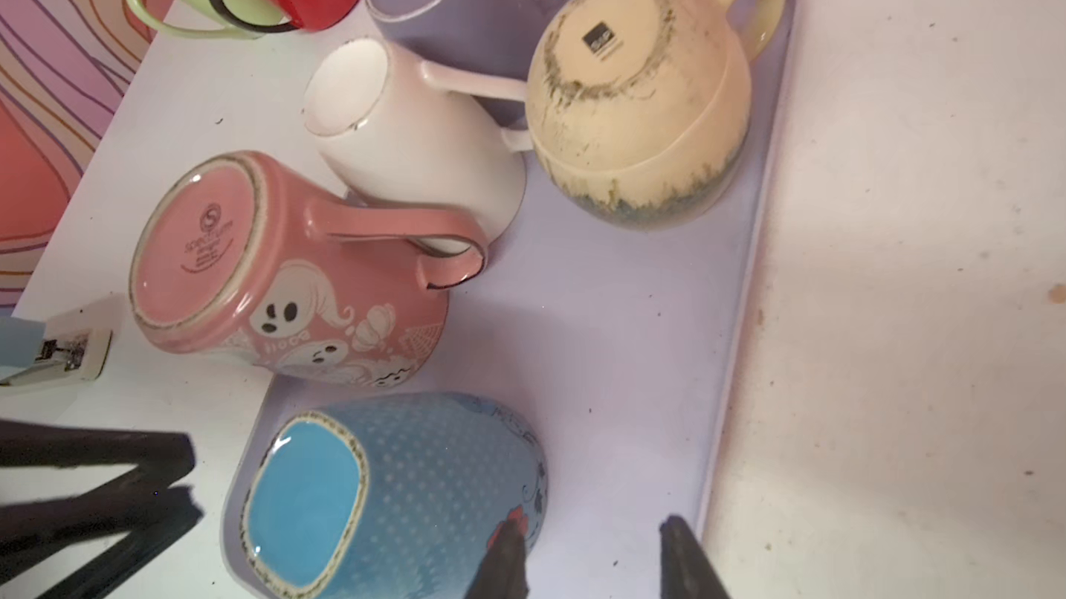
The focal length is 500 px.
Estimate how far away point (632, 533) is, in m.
0.218
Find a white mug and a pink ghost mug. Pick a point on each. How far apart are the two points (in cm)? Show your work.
White mug: at (412, 143), depth ≈ 23.0 cm
Pink ghost mug: at (282, 279), depth ≈ 20.0 cm
Offset across the image ≈ 7.1 cm
Depth offset = 23.0 − 20.0 = 3.0 cm
Distance = √(offset across the image² + depth offset²) = √(7.1² + 3.0²) = 7.7 cm
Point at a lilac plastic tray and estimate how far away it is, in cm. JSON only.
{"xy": [595, 328], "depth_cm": 25.5}
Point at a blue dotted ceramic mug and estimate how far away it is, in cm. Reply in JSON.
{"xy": [392, 480], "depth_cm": 16.6}
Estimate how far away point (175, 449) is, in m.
0.175
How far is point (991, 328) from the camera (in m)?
0.197
